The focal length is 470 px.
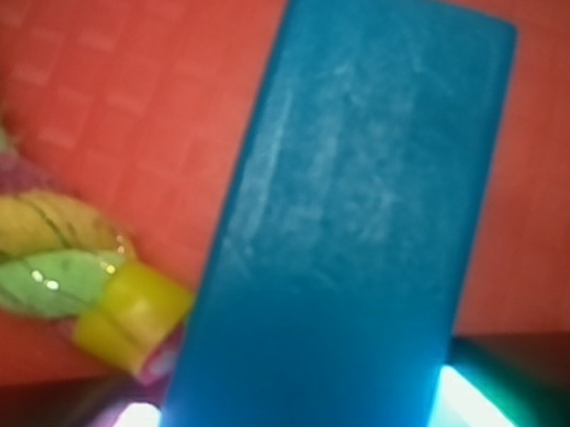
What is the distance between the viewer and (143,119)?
0.256ft

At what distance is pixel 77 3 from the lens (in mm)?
82

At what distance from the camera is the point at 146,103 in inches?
3.09

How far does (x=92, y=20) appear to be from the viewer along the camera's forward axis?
0.081m

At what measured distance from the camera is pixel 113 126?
78 millimetres
